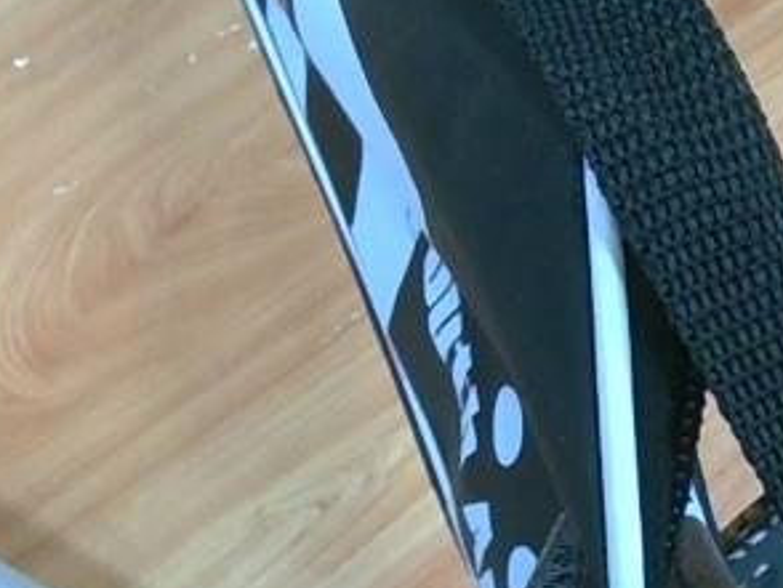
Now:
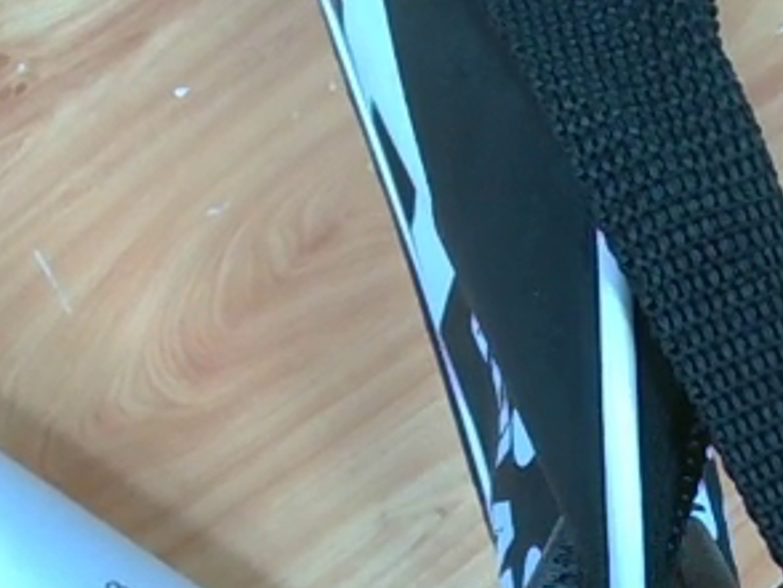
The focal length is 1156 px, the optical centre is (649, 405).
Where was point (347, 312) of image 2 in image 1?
[213, 296]
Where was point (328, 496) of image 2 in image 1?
[196, 493]
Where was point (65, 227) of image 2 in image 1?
out of view
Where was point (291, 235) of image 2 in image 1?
[149, 216]
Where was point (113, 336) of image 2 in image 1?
out of view
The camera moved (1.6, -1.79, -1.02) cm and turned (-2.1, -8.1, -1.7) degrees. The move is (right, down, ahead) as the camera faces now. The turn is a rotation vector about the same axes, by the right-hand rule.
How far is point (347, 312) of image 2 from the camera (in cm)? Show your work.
Match in image 1: (213, 296)
Lens distortion: small
Corrected for the turn = (213, 296) rotated by (2.1, 8.1, 1.7) degrees = (394, 248)
Disparity in y = 248 - 312 = -64 px
Pixels from centre = 248 - 405 = -157 px
Depth = (focal length * move down - pixels from centre * move ahead) / disparity = (1156 * (-1.79) - (-157) * (-1.02)) / (-64) = (-2069.24 - 160.14) / (-64) = -2229.38 / (-64) = 34.8 cm
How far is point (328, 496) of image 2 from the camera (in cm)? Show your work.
Match in image 1: (196, 493)
Lens distortion: small
Corrected for the turn = (196, 493) rotated by (2.1, 8.1, 1.7) degrees = (375, 437)
Disparity in y = 437 - 496 = -59 px
Pixels from centre = 437 - 405 = 32 px
Depth = (focal length * move down - pixels from centre * move ahead) / disparity = (1156 * (-1.79) - 32 * (-1.02)) / (-59) = (-2069.24 - (-32.64)) / (-59) = -2036.6 / (-59) = 34.5 cm
